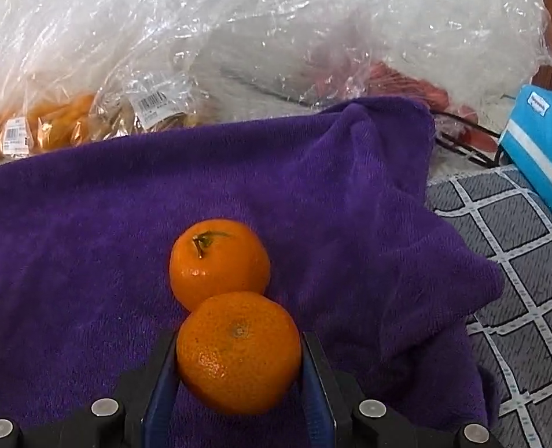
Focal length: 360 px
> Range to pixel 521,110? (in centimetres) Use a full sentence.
Pixel 521,110 has a depth from the camera of 19.7 cm.
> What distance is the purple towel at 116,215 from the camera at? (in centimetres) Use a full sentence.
From where the picture was taken, the purple towel at 116,215 is about 20.5 cm away.
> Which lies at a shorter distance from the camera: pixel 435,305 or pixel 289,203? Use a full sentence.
Of pixel 435,305 and pixel 289,203, the lower depth value goes to pixel 435,305.
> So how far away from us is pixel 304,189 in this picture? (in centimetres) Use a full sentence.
In this image, the depth of pixel 304,189 is roughly 21.0 cm.
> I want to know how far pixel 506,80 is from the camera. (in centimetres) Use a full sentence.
The camera is separated from pixel 506,80 by 30.7 cm.
